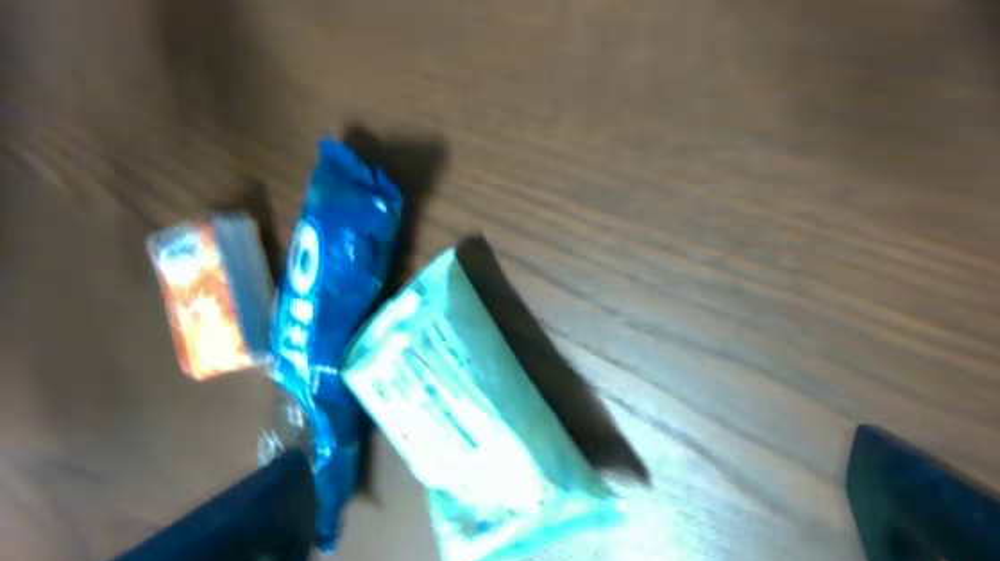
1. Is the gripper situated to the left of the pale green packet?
No
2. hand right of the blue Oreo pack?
Yes
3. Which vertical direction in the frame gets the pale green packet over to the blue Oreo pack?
up
